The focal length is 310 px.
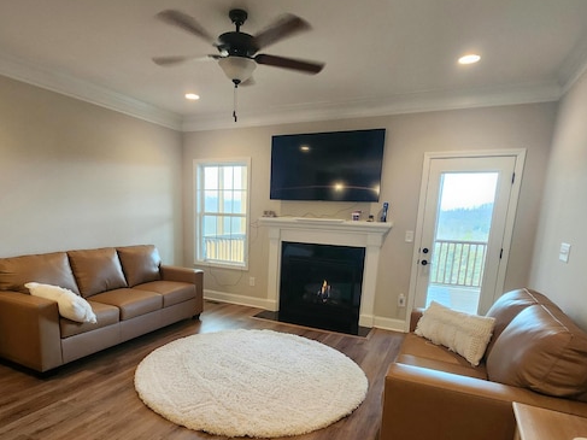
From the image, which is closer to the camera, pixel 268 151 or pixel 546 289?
pixel 546 289

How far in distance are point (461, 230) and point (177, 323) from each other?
342 centimetres

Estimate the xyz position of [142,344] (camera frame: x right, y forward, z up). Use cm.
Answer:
(-154, 309, -128)

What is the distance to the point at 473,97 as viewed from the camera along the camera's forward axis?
3.29 meters

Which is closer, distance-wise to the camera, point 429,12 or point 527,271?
point 429,12

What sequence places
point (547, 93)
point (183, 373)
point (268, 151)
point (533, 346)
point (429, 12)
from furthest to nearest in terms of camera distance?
point (268, 151) → point (547, 93) → point (183, 373) → point (429, 12) → point (533, 346)

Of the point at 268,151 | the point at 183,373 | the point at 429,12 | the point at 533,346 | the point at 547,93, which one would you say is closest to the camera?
the point at 533,346

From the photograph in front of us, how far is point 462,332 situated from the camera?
2114mm

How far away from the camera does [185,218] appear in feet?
16.4

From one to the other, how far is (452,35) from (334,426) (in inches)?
112

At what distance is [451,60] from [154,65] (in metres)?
2.64

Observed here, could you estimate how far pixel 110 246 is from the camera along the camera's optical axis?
3.88m

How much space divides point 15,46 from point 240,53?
6.92 feet

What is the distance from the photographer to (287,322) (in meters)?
3.92

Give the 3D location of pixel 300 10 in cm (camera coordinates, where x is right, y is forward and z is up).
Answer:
(5, 210, 135)

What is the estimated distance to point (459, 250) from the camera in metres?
3.41

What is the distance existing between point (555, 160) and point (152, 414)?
12.8ft

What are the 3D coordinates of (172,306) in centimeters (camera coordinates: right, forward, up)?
(-136, 344, -99)

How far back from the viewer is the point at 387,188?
3.73 m

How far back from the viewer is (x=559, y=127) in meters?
2.88

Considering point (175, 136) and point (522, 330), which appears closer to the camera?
point (522, 330)

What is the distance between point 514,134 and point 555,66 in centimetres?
63

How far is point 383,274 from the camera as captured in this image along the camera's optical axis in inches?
147
